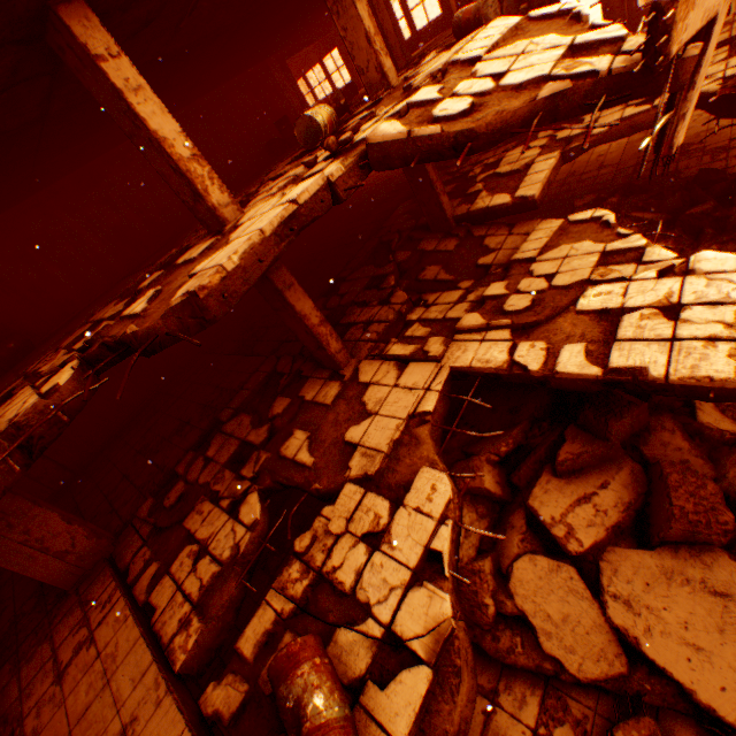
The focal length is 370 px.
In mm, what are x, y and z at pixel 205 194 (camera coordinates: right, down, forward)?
(-2244, -2386, 5074)

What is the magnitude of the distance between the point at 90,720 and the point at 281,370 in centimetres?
584

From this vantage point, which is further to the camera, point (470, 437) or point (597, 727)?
point (470, 437)

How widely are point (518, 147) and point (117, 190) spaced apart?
456 inches

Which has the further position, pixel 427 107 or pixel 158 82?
pixel 158 82

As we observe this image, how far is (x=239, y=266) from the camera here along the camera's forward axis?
11.3 feet

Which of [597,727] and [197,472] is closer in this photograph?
[597,727]

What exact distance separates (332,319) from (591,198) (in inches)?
317

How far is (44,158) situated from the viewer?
754cm

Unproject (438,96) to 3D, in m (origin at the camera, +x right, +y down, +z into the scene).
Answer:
(0.87, -3.36, 4.55)

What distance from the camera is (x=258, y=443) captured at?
6.76m

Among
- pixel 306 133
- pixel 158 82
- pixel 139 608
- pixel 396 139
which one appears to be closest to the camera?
pixel 396 139

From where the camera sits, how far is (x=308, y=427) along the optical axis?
6.45 m

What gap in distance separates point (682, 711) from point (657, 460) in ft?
8.93

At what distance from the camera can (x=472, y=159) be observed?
464 inches

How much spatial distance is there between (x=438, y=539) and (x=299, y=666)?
1.68 m

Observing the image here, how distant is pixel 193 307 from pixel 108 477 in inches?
322

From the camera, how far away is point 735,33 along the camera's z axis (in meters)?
8.16

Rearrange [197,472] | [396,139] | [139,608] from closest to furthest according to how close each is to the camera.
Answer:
[396,139], [139,608], [197,472]

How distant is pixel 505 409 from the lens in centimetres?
705

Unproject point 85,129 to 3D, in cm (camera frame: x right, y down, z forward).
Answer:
(-587, -496, 765)

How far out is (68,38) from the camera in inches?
161

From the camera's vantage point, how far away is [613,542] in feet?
16.0
